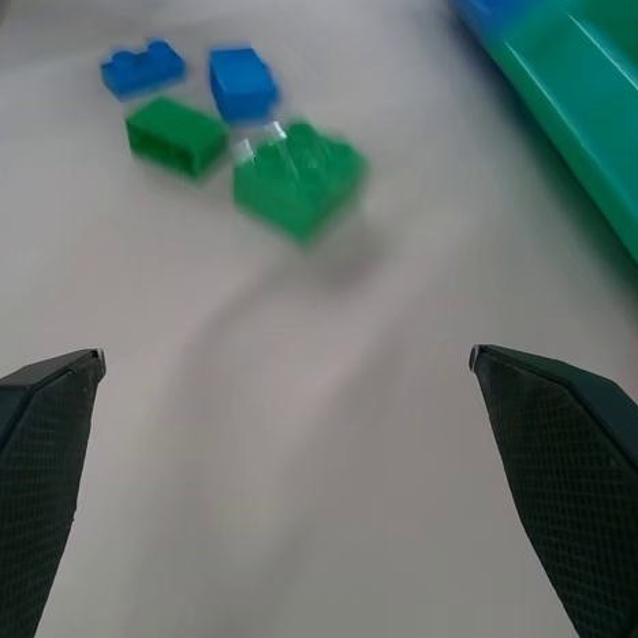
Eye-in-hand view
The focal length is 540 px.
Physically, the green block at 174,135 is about 0.034m in length.
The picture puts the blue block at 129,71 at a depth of 0.213m.
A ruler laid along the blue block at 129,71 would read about 0.032m.
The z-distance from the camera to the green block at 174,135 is 0.185m.
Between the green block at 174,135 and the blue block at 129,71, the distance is 0.050m.
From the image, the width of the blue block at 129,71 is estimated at 0.016m.
